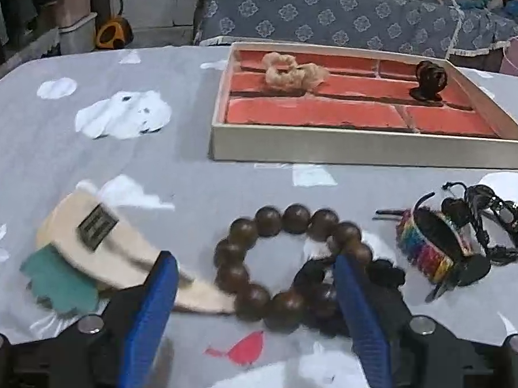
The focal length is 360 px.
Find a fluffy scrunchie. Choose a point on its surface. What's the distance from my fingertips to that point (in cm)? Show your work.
Where the fingertips would meet: pixel (253, 255), depth ≈ 13.1 cm
Fluffy scrunchie: pixel (291, 72), depth ≈ 43.1 cm
Forward = object depth - fingertip depth = 43.1 - 13.1 = 30.0 cm
Right of the fingertips ≈ 4.7 cm
Down from the fingertips ≈ -14.8 cm
Total distance = √(forward² + right² + down²) = √(30.0² + 4.7² + (-14.8)²) = 33.8 cm
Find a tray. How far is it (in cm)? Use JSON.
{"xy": [369, 149], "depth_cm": 29.9}
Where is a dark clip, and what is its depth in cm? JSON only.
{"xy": [430, 80], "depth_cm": 41.2}
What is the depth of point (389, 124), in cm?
37.2
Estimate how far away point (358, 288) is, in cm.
9.7
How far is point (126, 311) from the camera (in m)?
0.08
